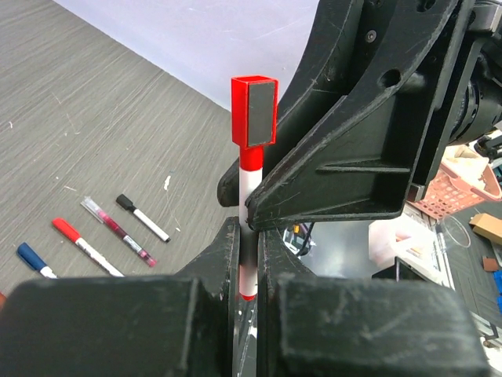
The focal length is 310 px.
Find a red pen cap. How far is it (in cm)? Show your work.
Pixel: (60, 223)
Edges: (55, 219), (78, 239)
Size in pixels = sqrt((78 - 55)^2 + (239 - 219)^2) = 30 px
Real size ≈ 4.2 cm
Distance from the camera = focal length * real size / size in pixels = 310 * 4.2 / 30 = 43.4 cm
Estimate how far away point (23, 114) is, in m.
0.48
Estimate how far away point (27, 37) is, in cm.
57.0
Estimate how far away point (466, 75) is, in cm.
13.6
